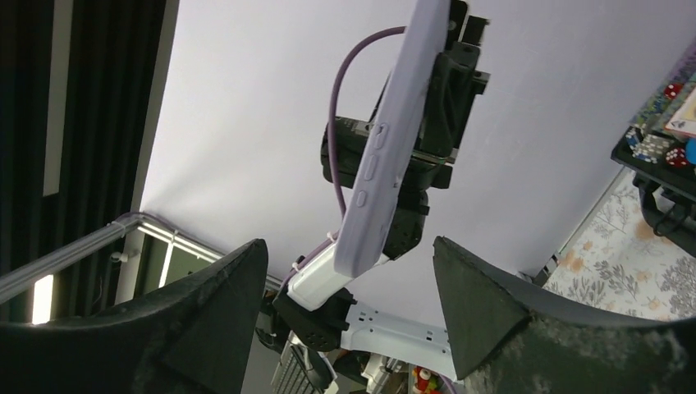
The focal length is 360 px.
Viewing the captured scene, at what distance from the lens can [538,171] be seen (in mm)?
721

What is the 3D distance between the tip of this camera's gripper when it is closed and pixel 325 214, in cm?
69.9

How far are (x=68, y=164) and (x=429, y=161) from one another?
2.392 m

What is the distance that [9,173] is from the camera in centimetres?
172.9

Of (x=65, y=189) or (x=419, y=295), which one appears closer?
(x=419, y=295)

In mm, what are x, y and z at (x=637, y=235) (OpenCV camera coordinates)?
(422, 50, 518)

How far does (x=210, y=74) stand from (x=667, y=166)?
2.698 feet

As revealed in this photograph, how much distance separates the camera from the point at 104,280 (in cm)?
284.5

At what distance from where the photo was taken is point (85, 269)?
2.642m

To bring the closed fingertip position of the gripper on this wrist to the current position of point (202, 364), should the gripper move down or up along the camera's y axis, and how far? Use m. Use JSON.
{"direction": "down", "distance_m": 0.022}

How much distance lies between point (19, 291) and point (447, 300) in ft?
2.755

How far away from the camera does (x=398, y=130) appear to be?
159 millimetres

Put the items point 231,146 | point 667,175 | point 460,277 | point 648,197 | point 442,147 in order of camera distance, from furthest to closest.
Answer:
point 231,146
point 648,197
point 667,175
point 442,147
point 460,277

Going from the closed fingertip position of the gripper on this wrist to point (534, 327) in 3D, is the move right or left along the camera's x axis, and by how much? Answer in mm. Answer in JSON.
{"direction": "right", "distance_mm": 36}

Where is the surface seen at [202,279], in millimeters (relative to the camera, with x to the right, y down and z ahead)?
(-41, 21, 97)

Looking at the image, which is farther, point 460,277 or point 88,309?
point 88,309

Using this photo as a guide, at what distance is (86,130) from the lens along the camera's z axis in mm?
1973

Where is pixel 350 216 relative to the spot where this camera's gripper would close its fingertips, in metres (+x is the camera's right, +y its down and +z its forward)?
(0.000, -0.011, 0.010)

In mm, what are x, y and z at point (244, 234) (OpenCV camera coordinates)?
(-272, 85, 908)

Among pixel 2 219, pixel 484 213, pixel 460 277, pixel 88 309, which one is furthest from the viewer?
pixel 88 309

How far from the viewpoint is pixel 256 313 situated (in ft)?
0.437

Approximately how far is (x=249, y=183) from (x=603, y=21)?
77.7cm

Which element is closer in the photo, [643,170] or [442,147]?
[442,147]

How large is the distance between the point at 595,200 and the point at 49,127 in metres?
2.319

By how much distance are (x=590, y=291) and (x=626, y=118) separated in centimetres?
34.3

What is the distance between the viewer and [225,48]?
75.1 centimetres

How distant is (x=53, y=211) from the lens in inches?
80.65
